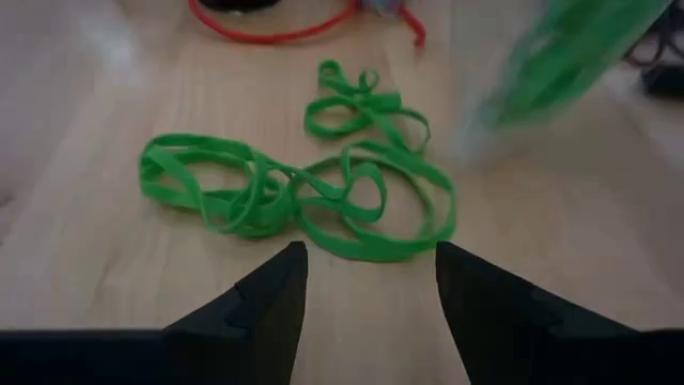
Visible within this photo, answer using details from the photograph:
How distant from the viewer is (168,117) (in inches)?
7.16

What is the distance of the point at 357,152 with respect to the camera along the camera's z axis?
0.169 m

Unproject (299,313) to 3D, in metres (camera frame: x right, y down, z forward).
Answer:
(-0.012, 0.032, 0.093)

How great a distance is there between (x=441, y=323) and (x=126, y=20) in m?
0.277

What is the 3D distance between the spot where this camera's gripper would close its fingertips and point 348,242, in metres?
0.030

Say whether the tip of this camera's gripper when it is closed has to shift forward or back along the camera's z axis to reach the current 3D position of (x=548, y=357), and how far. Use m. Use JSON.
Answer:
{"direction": "back", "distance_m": 0.052}

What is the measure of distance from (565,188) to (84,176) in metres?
0.222

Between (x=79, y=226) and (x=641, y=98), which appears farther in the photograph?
(x=641, y=98)

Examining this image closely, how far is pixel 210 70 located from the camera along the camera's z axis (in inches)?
8.16

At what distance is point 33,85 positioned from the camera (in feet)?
0.641

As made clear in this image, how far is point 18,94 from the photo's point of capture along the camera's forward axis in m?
0.190

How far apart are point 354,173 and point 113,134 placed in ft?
0.406

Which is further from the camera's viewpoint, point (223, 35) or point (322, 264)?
point (223, 35)

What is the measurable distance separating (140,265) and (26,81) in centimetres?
15.4

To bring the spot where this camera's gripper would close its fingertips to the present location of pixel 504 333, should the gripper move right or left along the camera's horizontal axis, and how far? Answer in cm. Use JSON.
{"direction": "right", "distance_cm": 2.2}

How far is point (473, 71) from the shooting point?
21.2cm

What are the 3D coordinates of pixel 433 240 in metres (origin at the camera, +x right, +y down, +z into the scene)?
(0.036, 0.018, 0.140)

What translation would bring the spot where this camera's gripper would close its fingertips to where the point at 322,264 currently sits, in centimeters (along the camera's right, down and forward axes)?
(-1.9, 0.8, 2.5)

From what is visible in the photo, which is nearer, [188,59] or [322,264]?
[322,264]

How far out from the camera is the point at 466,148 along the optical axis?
0.173 metres

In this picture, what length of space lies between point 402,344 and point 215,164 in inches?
4.46

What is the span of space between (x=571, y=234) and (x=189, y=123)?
188 mm

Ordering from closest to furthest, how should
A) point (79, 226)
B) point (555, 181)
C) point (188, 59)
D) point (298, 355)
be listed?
point (298, 355) → point (79, 226) → point (555, 181) → point (188, 59)

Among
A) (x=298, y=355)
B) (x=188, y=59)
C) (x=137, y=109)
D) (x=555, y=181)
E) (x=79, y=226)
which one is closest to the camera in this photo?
(x=298, y=355)

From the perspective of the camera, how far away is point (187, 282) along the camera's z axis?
12.9cm

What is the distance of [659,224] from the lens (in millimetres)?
149

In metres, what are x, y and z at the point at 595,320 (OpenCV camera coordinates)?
(0.044, 0.022, 0.060)
